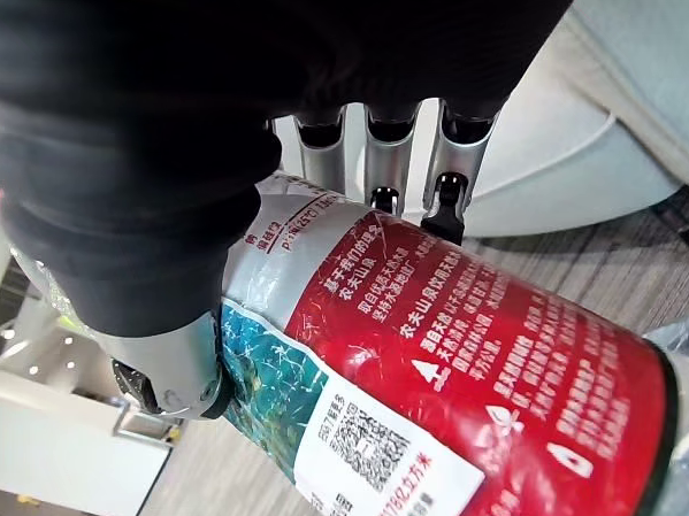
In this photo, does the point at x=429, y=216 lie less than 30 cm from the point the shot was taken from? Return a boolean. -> True
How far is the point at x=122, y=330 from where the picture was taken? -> About 7.3 cm.
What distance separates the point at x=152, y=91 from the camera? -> About 4.5 cm.
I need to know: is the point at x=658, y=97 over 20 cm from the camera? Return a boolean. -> True
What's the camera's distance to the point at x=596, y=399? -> About 9.2 cm.
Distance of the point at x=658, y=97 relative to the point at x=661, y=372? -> About 37.6 cm.
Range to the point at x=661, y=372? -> About 9.2 cm.
